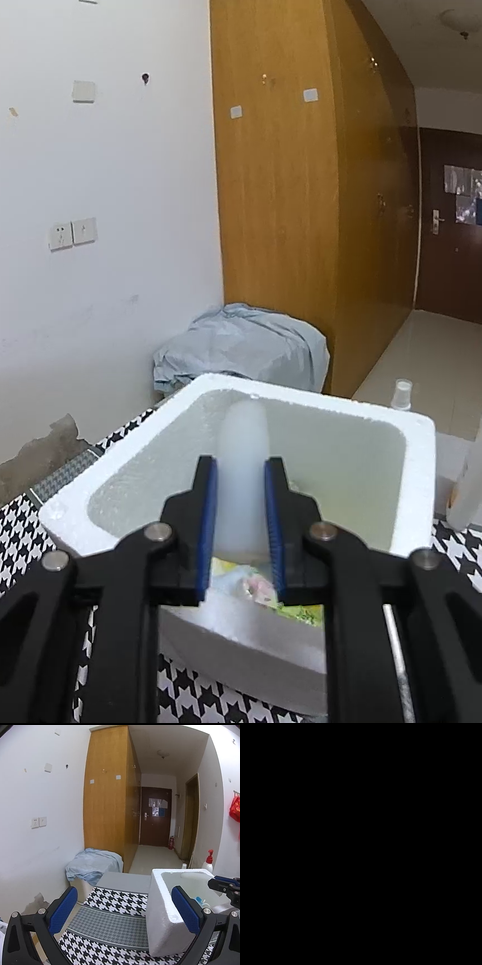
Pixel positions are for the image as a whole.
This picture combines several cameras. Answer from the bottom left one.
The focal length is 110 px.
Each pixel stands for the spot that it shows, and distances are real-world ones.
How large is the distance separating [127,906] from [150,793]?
3838mm

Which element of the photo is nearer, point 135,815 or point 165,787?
point 135,815

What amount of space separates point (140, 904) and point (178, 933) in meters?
0.25

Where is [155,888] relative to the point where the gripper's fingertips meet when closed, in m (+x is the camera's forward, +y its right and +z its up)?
(0.099, 0.073, -0.051)

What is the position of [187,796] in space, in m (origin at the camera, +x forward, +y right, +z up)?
(2.241, 1.622, 1.231)

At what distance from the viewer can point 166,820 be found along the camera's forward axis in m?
3.57

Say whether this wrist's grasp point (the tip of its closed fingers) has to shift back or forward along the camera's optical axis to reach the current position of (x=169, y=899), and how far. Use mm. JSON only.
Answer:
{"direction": "forward", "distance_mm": 40}

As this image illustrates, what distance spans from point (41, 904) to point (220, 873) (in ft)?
7.25

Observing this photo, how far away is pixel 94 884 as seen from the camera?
1.11m

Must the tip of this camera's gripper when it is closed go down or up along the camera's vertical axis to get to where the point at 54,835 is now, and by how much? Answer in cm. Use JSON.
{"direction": "up", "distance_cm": 14.8}

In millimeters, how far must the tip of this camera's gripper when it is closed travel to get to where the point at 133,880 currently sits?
412

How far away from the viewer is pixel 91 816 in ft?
4.83

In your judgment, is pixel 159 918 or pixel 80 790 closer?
pixel 159 918

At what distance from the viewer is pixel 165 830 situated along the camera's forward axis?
366.4cm

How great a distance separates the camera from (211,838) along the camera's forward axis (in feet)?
4.12

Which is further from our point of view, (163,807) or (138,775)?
(163,807)

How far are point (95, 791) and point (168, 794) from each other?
293.4 centimetres

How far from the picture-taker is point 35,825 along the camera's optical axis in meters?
0.76

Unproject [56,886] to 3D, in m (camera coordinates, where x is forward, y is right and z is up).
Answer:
(1.030, -0.693, -0.434)

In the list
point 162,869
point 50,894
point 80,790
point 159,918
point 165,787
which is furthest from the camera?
point 165,787

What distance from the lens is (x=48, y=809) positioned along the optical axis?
88.1 cm

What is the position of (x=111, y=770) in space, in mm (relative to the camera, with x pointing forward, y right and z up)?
(1251, -122, 968)

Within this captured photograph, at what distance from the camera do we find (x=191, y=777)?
71.98 inches

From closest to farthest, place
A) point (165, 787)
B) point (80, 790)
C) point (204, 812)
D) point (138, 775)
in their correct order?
point (80, 790) < point (204, 812) < point (138, 775) < point (165, 787)

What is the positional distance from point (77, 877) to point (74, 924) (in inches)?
35.69

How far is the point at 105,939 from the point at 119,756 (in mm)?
1708

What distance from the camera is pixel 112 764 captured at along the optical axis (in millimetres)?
1223
